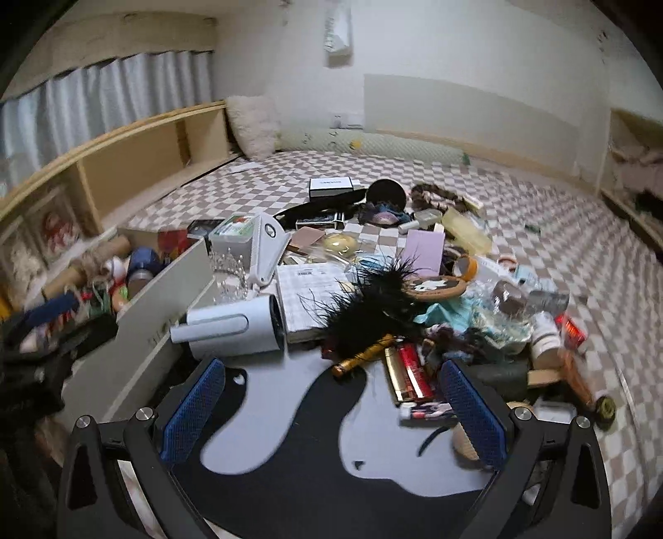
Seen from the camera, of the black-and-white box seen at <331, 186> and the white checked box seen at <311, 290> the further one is the black-and-white box.
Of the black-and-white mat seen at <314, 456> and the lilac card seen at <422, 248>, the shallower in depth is the black-and-white mat.
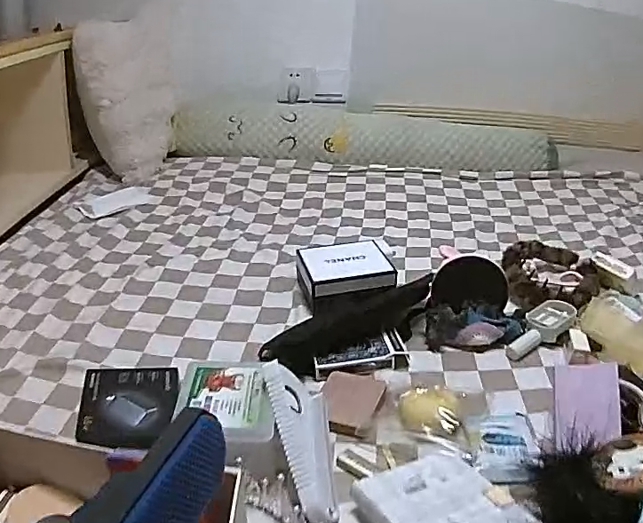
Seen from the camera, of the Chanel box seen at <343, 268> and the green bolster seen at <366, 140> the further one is the green bolster.
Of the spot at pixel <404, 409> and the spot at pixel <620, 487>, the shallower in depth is the spot at pixel <620, 487>.
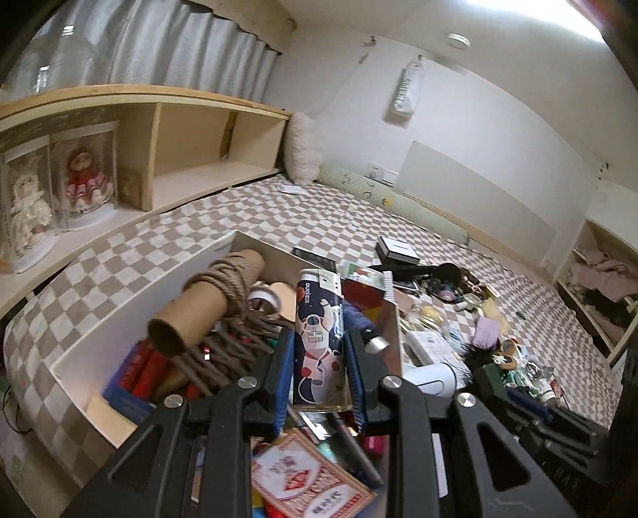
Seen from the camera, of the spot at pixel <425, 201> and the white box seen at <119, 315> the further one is the spot at pixel <425, 201>.
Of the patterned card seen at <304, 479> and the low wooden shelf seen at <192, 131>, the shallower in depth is the patterned card.
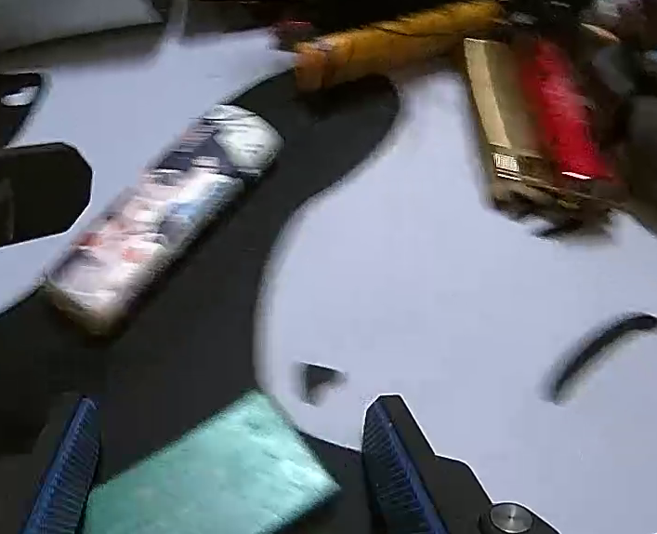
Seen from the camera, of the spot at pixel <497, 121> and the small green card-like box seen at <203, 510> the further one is the spot at pixel <497, 121>.
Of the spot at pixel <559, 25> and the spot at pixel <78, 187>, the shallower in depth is the spot at pixel <78, 187>.
